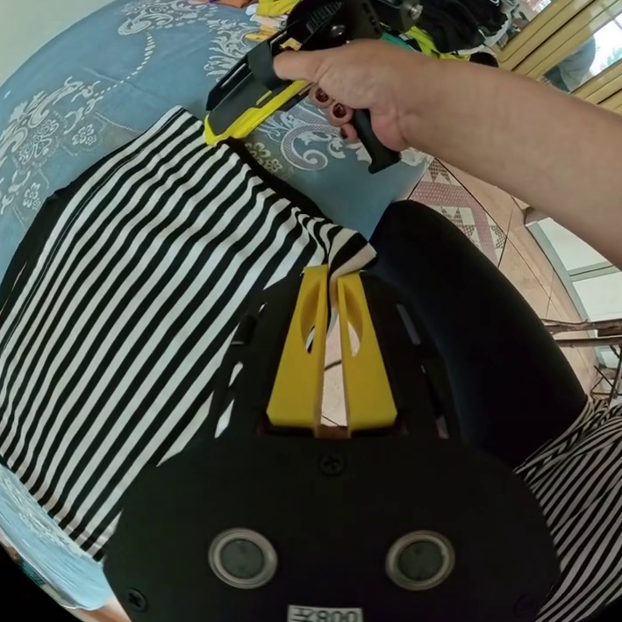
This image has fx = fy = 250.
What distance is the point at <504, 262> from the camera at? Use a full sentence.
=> The distance between the camera and the point at <504, 262> comes out to 1.636 m.
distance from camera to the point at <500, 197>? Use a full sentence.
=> The point at <500, 197> appears at a camera distance of 1.685 m.
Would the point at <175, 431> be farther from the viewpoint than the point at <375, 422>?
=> Yes
